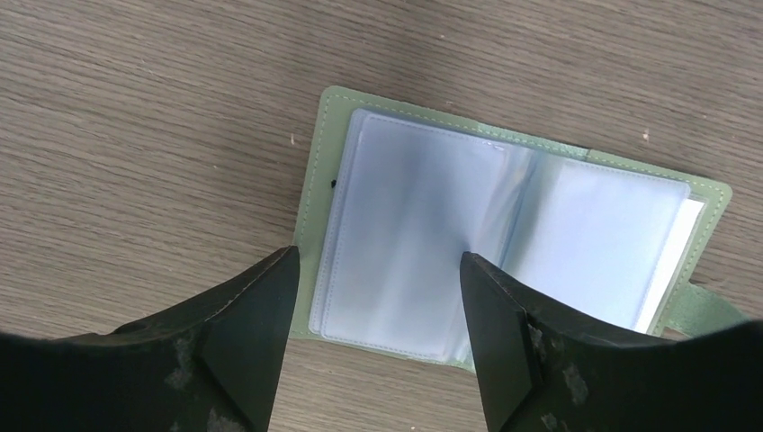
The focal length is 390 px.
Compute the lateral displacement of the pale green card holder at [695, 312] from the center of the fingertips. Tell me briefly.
Best guess: 5.5 inches to the right.
